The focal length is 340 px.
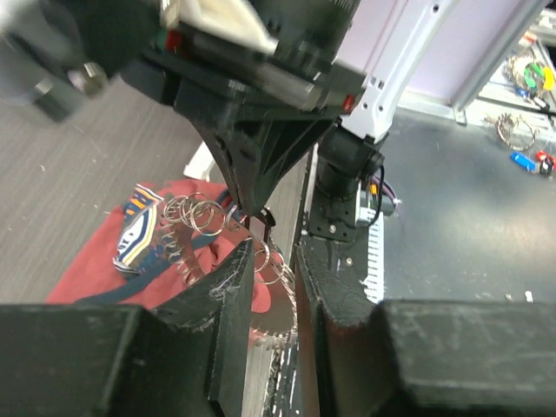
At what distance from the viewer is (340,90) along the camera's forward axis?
141 mm

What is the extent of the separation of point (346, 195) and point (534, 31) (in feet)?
2.903

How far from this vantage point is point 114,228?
0.464 meters

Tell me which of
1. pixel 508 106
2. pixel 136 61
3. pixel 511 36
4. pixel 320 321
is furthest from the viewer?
pixel 508 106

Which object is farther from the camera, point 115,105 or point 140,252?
point 115,105

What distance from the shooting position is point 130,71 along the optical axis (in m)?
0.117

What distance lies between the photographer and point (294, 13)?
0.110 metres

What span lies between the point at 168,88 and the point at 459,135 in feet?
2.302

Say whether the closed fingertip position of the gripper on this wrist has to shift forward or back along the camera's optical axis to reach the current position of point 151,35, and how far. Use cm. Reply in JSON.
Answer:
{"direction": "back", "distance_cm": 6.8}

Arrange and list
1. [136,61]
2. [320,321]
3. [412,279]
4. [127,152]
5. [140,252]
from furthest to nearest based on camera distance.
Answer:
[127,152] → [412,279] → [140,252] → [136,61] → [320,321]

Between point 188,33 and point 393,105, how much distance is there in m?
0.347

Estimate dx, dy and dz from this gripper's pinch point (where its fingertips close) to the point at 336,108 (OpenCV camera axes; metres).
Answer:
(0.029, -0.064, 0.007)

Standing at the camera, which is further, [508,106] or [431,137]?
[508,106]

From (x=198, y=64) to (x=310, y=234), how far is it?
1.361 ft

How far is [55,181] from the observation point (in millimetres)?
499

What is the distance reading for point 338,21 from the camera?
0.120m

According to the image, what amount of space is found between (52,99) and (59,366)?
0.178ft

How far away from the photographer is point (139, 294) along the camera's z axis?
38.7 cm

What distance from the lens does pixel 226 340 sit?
6.3cm

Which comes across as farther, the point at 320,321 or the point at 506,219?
the point at 506,219

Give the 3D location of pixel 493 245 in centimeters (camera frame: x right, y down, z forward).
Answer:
(34.5, 5.7, 54.1)

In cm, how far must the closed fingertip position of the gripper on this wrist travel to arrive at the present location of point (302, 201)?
39.4

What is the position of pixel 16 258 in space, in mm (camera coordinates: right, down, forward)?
(-335, 62, 430)

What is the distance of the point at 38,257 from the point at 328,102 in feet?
1.487

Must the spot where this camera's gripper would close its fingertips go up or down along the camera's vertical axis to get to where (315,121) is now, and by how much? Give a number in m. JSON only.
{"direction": "up", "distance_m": 0.061}

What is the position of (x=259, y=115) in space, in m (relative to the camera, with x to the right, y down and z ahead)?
(-0.006, -0.032, 0.115)

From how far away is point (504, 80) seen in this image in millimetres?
814
